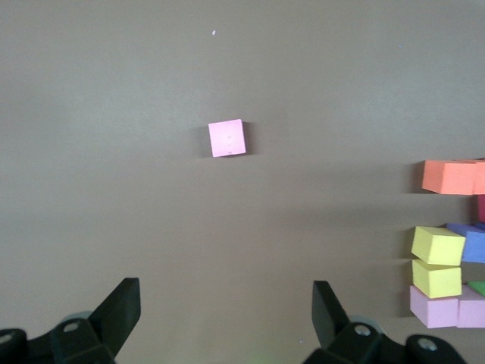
required lateral move for the pink block at x=226, y=134: Left
Up/down (gripper camera) from the gripper's centerline to the pink block at x=226, y=134: Up
end effector to the pink block at x=226, y=134 axial: 386 millimeters
